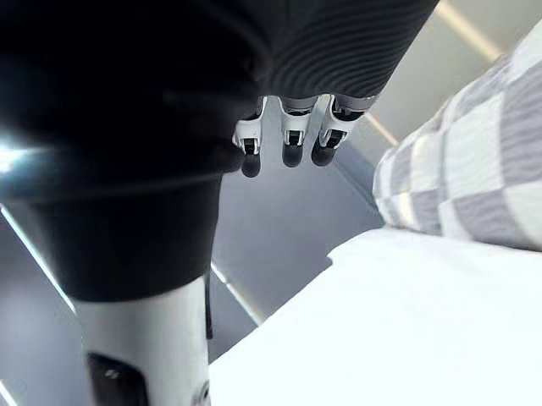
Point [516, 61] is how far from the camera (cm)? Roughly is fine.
The camera is 28 centimeters from point [516, 61].

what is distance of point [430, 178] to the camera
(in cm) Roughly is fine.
46 centimeters.

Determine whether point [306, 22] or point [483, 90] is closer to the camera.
That would be point [306, 22].

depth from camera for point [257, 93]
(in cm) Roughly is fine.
7 centimeters.

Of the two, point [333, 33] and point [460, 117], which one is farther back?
Point [460, 117], I'd say.

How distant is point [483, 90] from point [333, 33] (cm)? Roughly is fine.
It comes to 39 centimeters.

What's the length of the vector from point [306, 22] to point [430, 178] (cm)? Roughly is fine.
My estimate is 49 centimeters.

